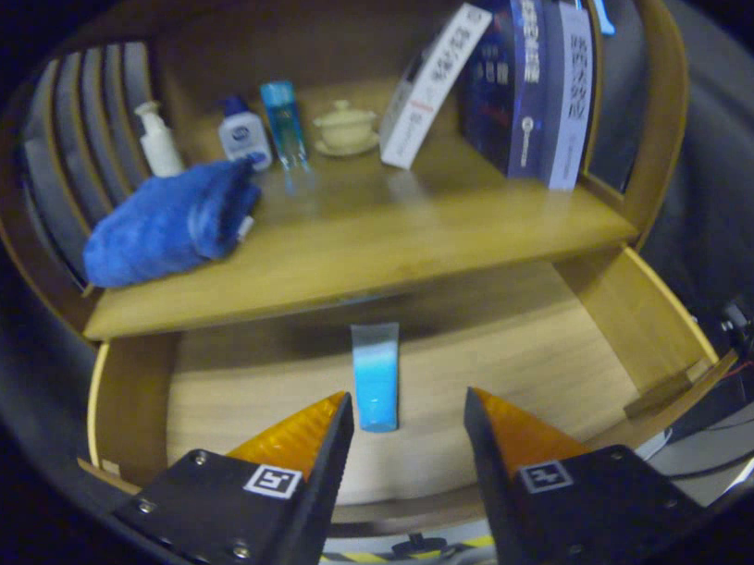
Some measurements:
the blue tube at column 376, row 376 depth estimate = 0.247m
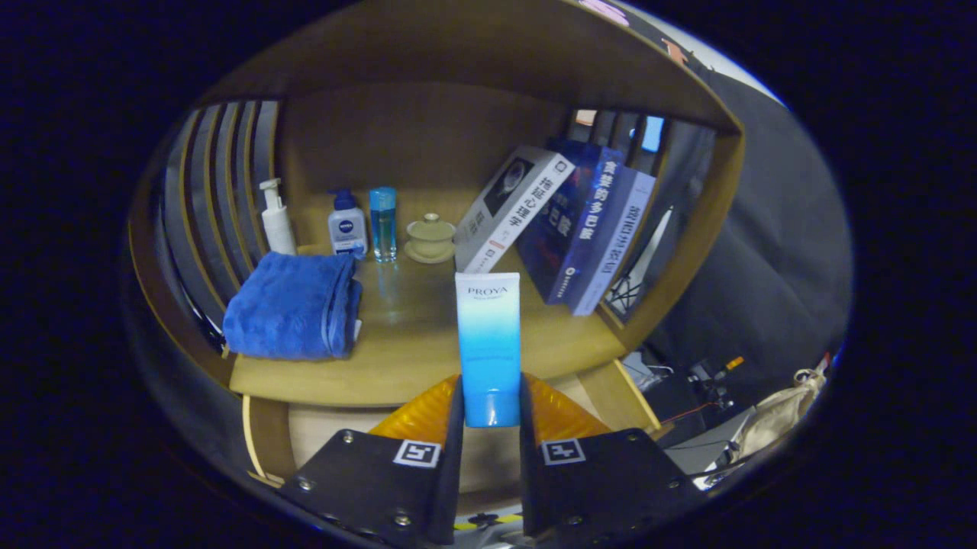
the lidded cup at column 430, row 238 depth estimate = 0.362m
